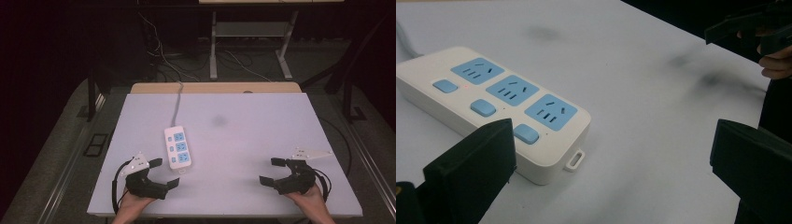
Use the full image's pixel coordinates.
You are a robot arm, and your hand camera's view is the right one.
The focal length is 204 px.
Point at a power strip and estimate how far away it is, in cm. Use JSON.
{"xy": [499, 99], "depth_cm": 16.9}
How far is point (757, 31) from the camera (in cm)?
30.4
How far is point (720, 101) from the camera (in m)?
0.32
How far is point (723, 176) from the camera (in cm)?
8.0
